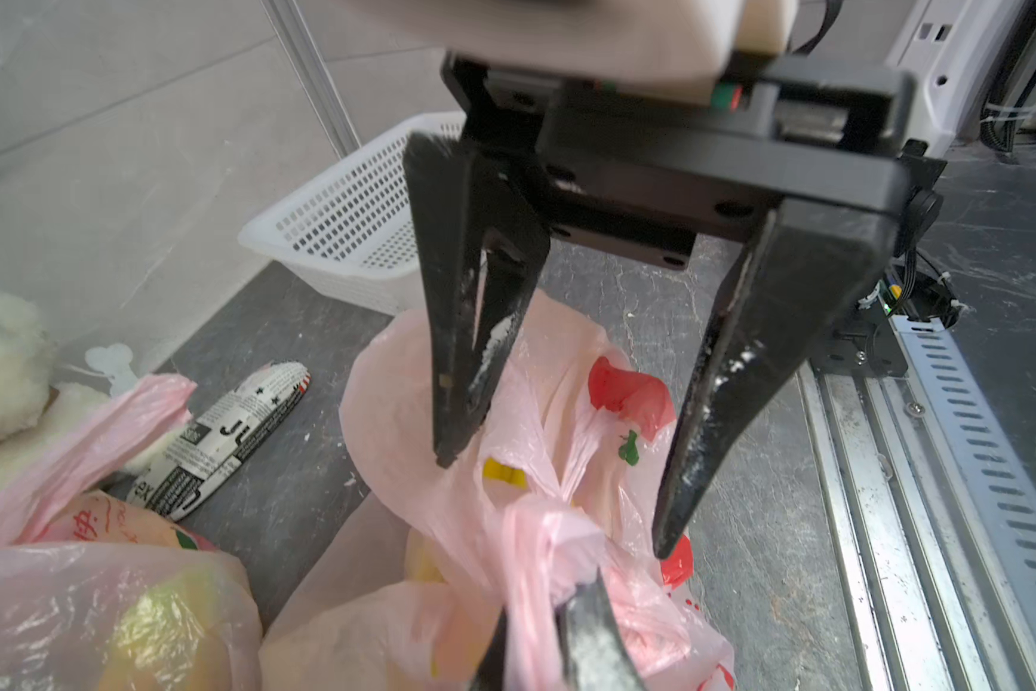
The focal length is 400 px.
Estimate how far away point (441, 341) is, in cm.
10.2
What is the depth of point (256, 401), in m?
0.375
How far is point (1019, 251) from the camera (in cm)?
40.9
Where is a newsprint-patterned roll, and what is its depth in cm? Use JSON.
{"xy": [227, 433], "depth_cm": 35.6}
